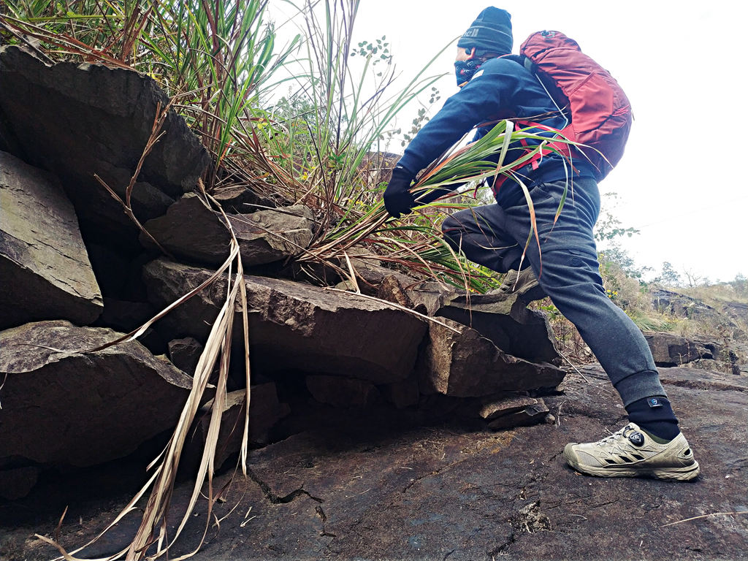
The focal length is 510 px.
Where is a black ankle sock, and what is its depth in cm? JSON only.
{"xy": [654, 416], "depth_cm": 119.4}
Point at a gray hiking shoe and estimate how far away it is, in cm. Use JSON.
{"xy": [633, 457], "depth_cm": 118.2}
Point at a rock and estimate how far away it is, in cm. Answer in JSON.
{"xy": [296, 323], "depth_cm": 126.6}
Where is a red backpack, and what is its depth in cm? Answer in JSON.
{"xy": [581, 97], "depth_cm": 129.7}
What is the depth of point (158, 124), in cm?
116.6
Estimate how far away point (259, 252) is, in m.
1.400
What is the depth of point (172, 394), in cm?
112.0
